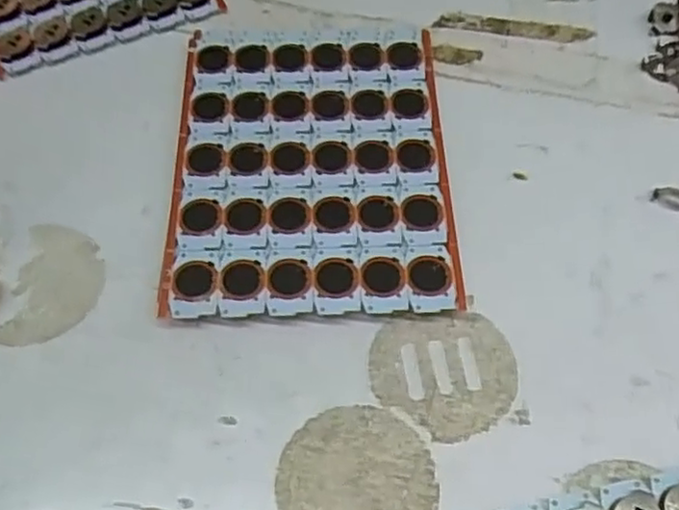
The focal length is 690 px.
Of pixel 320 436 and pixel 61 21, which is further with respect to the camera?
pixel 61 21

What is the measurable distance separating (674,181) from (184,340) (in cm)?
22.1

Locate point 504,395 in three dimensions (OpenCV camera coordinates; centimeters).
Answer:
(6.1, 5.1, 25.4)

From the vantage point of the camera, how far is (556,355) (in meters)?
0.263

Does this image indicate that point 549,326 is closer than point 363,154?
Yes

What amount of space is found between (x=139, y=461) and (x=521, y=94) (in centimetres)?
23.5

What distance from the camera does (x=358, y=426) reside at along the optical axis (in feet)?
0.808

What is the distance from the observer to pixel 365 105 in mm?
319

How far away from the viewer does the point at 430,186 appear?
29.5 cm

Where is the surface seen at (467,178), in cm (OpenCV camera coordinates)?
(5.7, -3.4, 30.6)

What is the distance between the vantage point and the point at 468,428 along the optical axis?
0.812 ft

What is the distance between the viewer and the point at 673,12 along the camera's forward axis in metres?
0.358

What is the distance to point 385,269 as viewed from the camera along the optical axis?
10.76 inches

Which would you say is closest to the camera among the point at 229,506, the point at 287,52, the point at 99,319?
the point at 229,506

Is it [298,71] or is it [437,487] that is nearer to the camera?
[437,487]

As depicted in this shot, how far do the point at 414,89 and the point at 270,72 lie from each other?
0.068 meters

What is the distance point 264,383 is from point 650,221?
0.176m

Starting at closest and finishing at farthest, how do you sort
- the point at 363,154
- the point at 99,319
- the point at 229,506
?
the point at 229,506
the point at 99,319
the point at 363,154

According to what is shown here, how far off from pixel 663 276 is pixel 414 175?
109mm

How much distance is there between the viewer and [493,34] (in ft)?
1.164

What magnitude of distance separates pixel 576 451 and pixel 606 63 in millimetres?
199

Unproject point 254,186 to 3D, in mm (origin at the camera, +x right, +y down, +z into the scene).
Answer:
(-36, -29, 295)

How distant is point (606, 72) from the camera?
34.1cm
